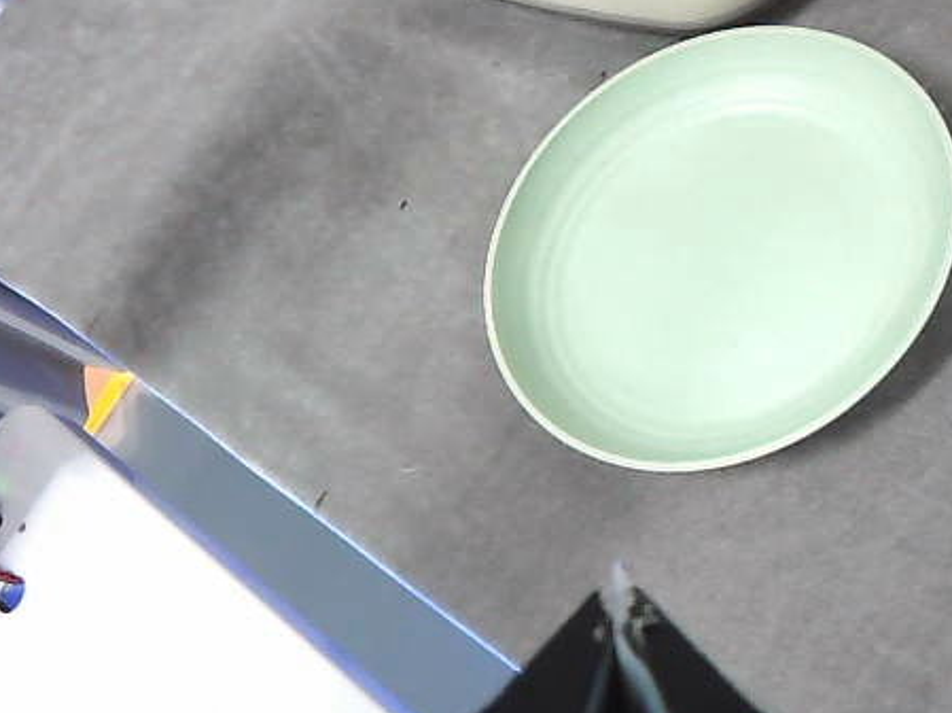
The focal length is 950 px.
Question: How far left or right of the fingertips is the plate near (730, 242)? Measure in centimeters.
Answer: It comes to 4.7 centimetres to the right.

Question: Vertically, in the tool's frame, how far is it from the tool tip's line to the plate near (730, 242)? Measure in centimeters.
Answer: Jog 0.1 centimetres up.

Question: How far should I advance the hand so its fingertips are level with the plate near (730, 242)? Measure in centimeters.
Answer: 28.4 centimetres ahead.

